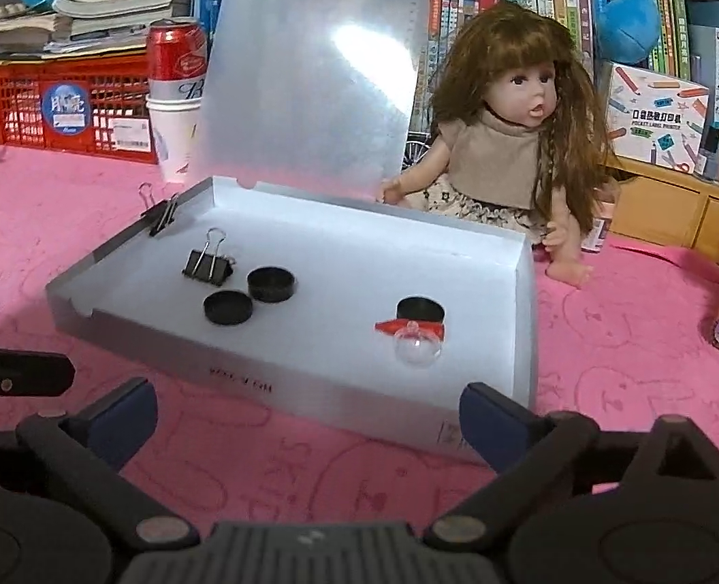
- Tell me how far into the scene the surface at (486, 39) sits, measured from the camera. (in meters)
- roughly 0.383 m
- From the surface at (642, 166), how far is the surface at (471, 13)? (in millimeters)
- roughly 244 mm
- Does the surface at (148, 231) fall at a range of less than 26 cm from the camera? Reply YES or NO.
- NO
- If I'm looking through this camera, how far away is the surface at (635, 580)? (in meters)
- roughly 0.045 m
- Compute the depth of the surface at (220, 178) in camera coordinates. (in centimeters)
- roughly 46.9 cm
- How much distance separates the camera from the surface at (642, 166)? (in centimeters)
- roughly 47.1 cm
